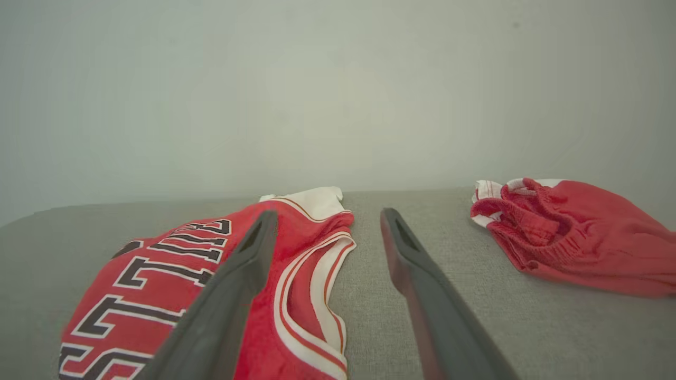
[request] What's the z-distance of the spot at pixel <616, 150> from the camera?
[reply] 0.452 m
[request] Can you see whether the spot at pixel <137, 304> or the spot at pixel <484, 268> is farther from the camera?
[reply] The spot at pixel <484, 268>
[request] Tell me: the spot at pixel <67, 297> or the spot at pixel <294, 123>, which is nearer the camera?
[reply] The spot at pixel <67, 297>
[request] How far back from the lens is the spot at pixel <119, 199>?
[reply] 0.634 m
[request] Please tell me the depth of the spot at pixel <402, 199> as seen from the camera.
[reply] 0.363 m
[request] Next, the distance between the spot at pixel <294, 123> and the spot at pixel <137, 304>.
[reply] 0.409 m
